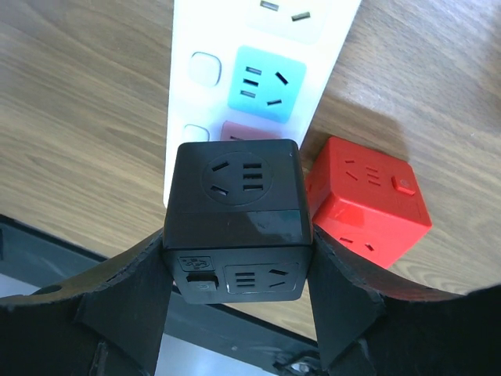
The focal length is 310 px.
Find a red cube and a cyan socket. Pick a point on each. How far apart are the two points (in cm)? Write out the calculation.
Red cube: pixel (368, 207), depth ≈ 15.9 cm
Cyan socket: pixel (266, 82), depth ≈ 15.4 cm
Offset in the image plane ≈ 8.2 cm
Depth offset = 15.9 - 15.4 = 0.5 cm
Distance = √(offset in the image plane² + depth offset²) = √(8.2² + 0.5²) = 8.2 cm
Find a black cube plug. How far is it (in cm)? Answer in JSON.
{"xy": [235, 196], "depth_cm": 12.9}
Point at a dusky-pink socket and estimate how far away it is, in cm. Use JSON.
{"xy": [250, 131], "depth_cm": 17.4}
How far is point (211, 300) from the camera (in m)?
0.150
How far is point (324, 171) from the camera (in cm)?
18.1
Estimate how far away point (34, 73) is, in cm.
20.3
